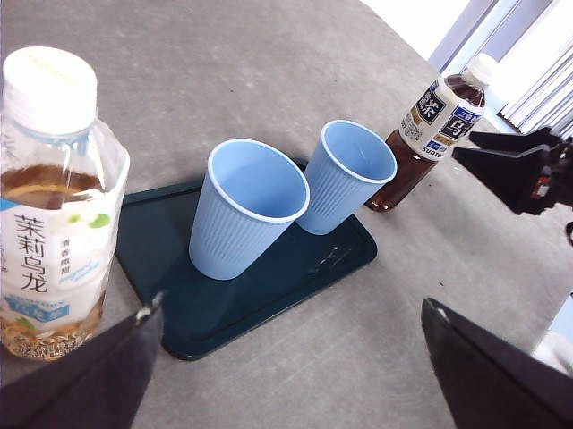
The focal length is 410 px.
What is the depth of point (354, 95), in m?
0.71
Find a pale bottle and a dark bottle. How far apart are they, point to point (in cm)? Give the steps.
Pale bottle: pixel (49, 206), depth ≈ 16.3 cm
Dark bottle: pixel (430, 135), depth ≈ 44.8 cm
Offset across the image ≈ 26.2 cm
Depth offset = 44.8 − 16.3 = 28.5 cm
Distance = √(offset across the image² + depth offset²) = √(26.2² + 28.5²) = 38.7 cm
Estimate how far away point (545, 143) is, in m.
0.42
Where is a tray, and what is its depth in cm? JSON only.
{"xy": [269, 295], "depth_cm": 38.3}
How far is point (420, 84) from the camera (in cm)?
86.2
